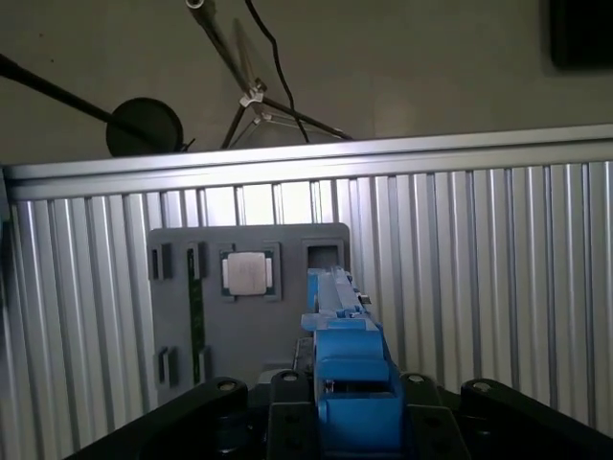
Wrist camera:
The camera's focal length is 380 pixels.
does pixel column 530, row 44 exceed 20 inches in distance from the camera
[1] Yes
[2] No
1
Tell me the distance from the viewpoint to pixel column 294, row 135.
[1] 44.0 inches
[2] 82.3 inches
1
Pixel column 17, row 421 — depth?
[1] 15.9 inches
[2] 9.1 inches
1
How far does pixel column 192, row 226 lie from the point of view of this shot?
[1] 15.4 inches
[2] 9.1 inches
1
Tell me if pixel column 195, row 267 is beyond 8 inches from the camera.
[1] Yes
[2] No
1
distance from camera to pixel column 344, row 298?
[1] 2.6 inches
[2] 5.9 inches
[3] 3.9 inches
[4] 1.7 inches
2
